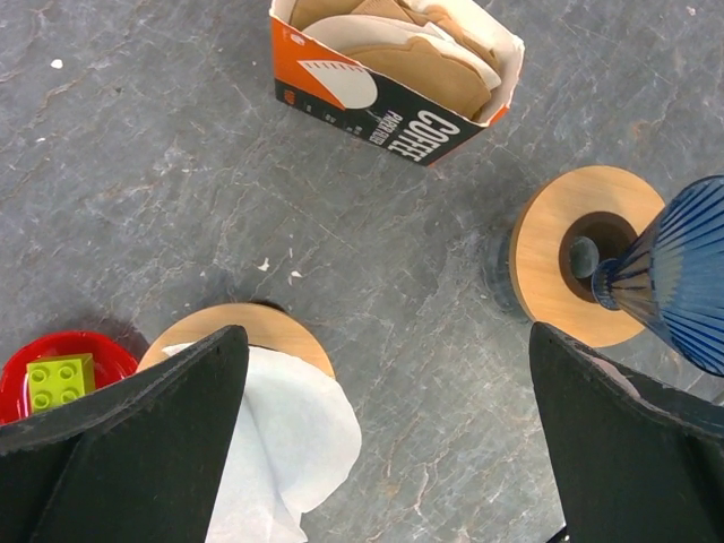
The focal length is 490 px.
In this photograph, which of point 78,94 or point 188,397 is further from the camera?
point 78,94

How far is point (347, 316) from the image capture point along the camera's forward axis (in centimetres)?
39.8

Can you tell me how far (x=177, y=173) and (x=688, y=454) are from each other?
0.373 metres

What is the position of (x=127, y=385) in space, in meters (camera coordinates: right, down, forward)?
(-0.046, 0.022, 0.099)

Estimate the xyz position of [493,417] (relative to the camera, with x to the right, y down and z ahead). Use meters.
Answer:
(0.116, 0.128, 0.420)

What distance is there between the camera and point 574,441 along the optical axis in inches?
4.28

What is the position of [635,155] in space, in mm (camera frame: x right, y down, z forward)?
(250, -106, 430)

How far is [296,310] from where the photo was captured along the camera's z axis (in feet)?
1.285

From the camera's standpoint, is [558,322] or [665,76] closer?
[558,322]

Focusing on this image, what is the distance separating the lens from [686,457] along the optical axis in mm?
66

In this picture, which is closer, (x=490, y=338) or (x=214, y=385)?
(x=214, y=385)

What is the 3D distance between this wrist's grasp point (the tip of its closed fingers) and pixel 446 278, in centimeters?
26.8

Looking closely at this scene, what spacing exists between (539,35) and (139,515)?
0.450 m

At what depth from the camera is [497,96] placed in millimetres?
294

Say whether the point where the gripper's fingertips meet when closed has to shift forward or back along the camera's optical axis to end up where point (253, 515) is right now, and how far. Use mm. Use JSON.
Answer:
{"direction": "forward", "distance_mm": 81}

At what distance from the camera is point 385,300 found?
402 millimetres

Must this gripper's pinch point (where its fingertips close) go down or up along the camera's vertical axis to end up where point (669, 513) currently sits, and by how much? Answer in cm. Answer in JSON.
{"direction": "down", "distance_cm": 1.8}

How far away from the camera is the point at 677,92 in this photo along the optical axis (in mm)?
434

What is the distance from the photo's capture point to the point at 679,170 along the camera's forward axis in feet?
1.435

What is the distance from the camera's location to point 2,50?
354mm

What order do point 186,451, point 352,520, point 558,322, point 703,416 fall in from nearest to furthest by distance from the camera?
point 703,416 < point 186,451 < point 558,322 < point 352,520

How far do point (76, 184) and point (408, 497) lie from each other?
0.357 meters

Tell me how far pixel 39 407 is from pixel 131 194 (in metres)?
0.156

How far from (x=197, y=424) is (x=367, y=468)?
32.4 centimetres

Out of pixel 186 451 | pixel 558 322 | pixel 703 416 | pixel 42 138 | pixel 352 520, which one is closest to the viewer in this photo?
pixel 703 416

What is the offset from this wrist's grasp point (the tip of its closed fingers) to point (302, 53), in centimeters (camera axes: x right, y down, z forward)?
(-4.1, -14.3, 13.3)

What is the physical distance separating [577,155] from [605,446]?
0.385 meters
